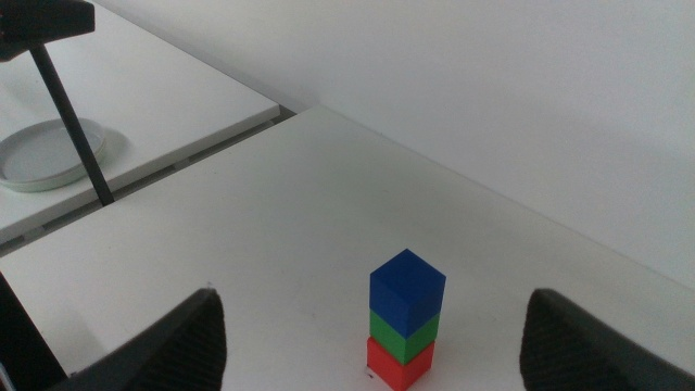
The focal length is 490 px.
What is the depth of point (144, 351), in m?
0.086
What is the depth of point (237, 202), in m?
0.772
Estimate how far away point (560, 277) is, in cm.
65.3
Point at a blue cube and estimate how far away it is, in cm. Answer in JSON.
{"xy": [407, 290], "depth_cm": 43.3}
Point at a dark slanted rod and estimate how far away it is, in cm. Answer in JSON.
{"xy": [71, 121], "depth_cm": 67.0}
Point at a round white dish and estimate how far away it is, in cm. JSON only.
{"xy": [49, 153], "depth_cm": 83.9}
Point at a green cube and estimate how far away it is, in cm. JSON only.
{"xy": [405, 349], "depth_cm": 46.8}
